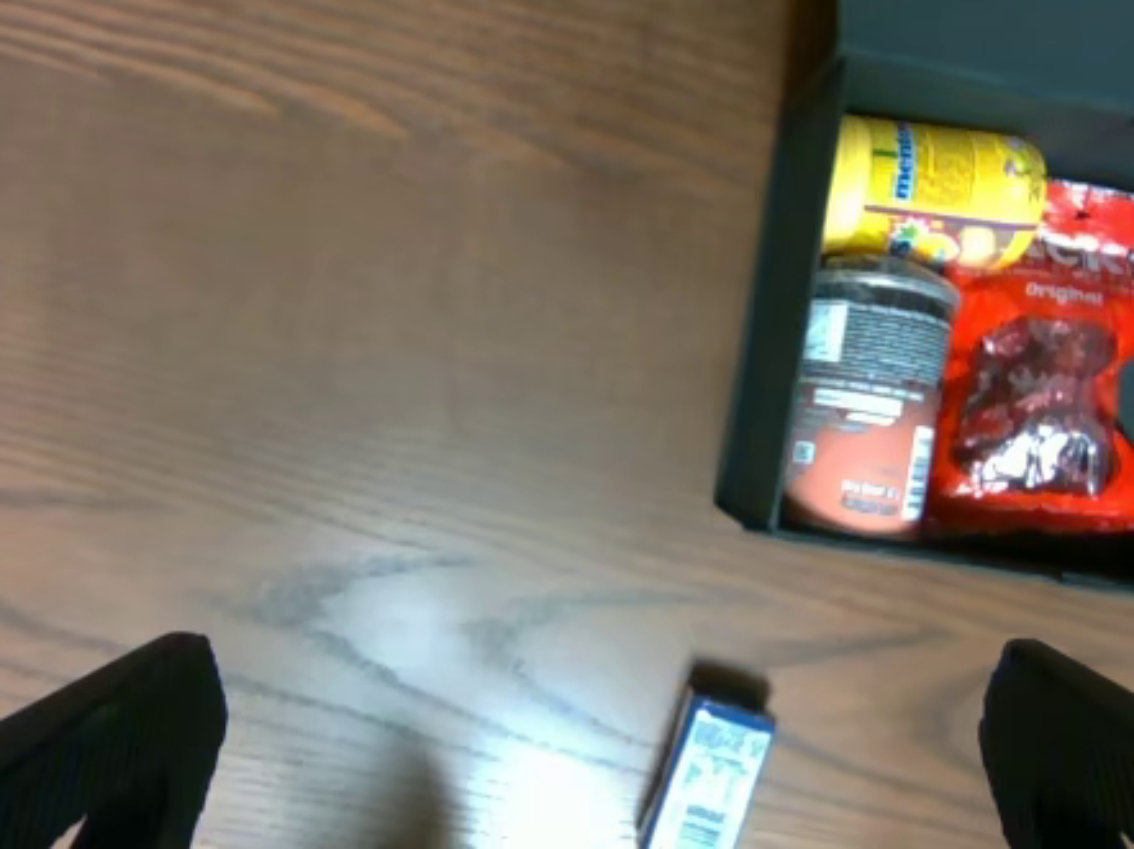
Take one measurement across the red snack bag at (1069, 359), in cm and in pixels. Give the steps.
Actual span ≈ 15.0 cm
Edges: (1060, 528), (1080, 185)
Span in pixels = √((1080 - 1060)² + (528 - 185)²) = 344 px
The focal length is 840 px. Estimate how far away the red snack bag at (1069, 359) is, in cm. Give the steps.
Distance from the camera = focal length · actual span / span in pixels = 840 · 15.0 / 344 = 36.6 cm
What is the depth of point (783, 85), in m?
0.384
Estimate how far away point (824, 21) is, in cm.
38.4
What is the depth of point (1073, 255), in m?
0.359
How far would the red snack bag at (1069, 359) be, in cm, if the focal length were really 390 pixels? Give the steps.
Distance from the camera = focal length · actual span / span in pixels = 390 · 15.0 / 344 = 17.0 cm
